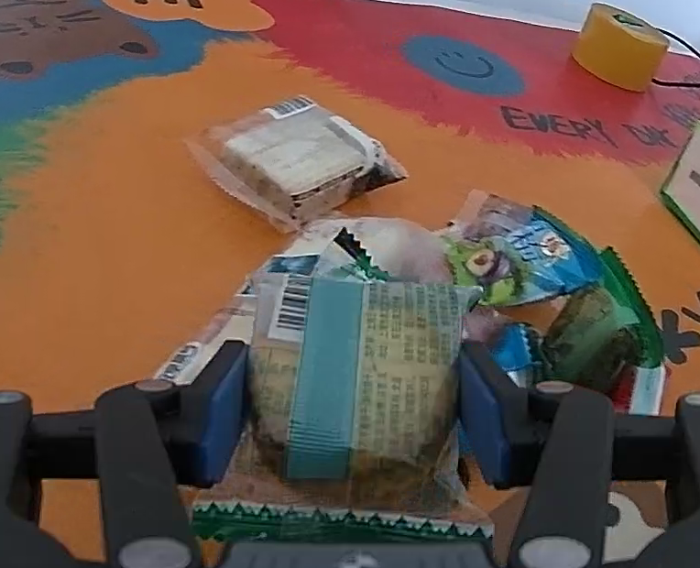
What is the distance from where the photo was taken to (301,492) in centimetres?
12.7

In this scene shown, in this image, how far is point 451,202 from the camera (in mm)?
342

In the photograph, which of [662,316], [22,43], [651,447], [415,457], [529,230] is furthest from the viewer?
[22,43]

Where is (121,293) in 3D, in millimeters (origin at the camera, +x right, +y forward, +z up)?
(-84, 241, -5)

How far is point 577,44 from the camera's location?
560 millimetres

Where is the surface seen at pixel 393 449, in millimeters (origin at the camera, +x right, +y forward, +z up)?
(8, 126, -31)

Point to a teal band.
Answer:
(325, 386)

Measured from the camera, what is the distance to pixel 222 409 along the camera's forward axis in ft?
0.377

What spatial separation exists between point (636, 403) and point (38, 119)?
294 mm

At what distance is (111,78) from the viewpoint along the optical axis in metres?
0.343

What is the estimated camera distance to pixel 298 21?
18.12 inches

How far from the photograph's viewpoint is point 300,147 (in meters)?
0.289

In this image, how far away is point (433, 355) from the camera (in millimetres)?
136

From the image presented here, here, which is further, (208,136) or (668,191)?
(668,191)

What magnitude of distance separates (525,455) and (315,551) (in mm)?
49

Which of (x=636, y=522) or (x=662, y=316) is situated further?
(x=662, y=316)

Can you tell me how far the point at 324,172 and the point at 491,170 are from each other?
0.126 meters

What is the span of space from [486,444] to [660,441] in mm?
30
